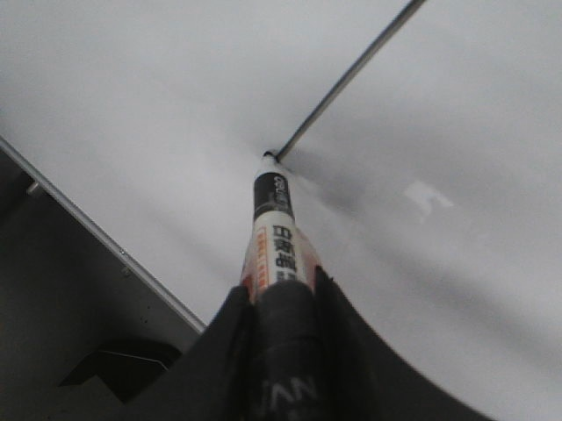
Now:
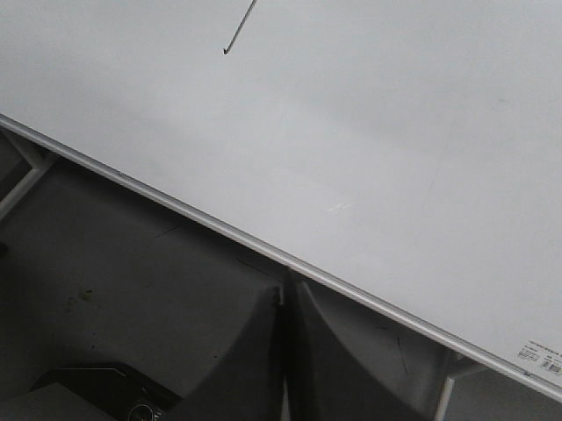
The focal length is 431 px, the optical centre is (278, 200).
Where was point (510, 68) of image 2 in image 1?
out of view
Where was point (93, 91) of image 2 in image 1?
[78, 140]
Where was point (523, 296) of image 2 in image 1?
out of view
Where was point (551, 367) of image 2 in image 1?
out of view
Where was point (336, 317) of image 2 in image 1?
hidden
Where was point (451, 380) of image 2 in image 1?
out of view
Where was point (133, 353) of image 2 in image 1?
[185, 335]
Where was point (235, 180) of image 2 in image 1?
hidden
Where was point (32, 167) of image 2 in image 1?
hidden
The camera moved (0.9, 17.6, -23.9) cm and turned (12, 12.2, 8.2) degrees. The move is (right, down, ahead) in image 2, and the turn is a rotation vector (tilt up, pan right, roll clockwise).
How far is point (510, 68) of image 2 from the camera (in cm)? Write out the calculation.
Match in image 1: out of view, so can't triangulate
Depth by eye ≈ 34.9 cm
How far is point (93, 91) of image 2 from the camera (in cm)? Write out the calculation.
Match in image 1: (78, 140)
Lens distortion: small
Corrected for the turn = (78, 140) rotated by (-12, -12.2, -8.2) degrees = (-49, 269)
Shift in y = 269 - 91 = 178 px
Pixels from centre = 269 - 200 = 69 px
Depth = (focal length × move down - pixels from centre × move ahead) / shift = (431 × 17.6 - 69 × (-23.9)) / 178 = (7585.6 - (-1649.1)) / 178 = 9234.7 / 178 = 51.9 cm
